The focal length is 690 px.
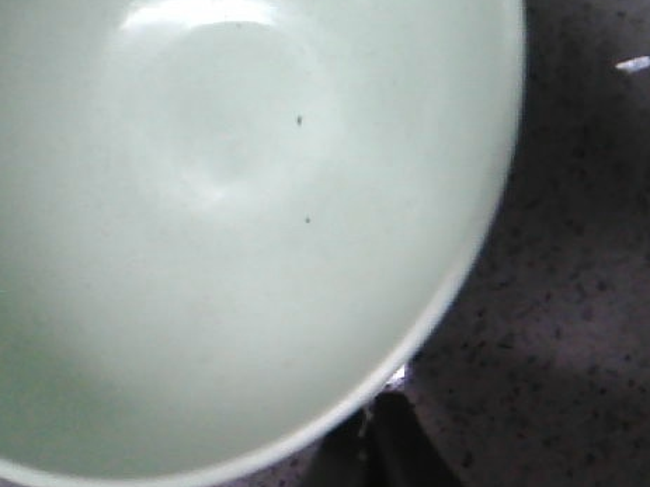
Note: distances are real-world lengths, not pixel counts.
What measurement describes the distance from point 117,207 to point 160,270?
1.9cm

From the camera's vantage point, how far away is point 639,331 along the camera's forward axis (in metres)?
0.142

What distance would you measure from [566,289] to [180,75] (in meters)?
0.102

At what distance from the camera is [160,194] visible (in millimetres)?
168

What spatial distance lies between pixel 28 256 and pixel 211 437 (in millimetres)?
68

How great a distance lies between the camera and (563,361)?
0.145 meters

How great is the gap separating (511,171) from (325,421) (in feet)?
0.257

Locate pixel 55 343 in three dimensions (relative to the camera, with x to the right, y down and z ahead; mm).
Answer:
(-55, 21, 146)

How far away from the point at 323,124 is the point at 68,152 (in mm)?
61

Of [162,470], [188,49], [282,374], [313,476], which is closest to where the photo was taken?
[313,476]

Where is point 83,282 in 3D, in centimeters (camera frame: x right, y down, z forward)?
(-5.4, 0.9, 15.9)

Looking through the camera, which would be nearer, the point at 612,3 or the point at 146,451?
the point at 146,451

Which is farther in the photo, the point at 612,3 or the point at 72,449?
the point at 612,3

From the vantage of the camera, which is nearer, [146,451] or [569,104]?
[146,451]

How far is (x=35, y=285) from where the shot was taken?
0.505ft

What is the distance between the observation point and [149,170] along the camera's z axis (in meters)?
0.169

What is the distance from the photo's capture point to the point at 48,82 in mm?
166

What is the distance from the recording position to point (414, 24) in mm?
137

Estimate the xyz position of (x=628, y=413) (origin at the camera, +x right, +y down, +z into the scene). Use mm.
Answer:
(64, 36, 141)

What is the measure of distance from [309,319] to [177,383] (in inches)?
1.14

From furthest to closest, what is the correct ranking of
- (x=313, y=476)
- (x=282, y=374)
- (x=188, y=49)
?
(x=188, y=49)
(x=282, y=374)
(x=313, y=476)

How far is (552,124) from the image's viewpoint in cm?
14.9

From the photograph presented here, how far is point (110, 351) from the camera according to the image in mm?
148
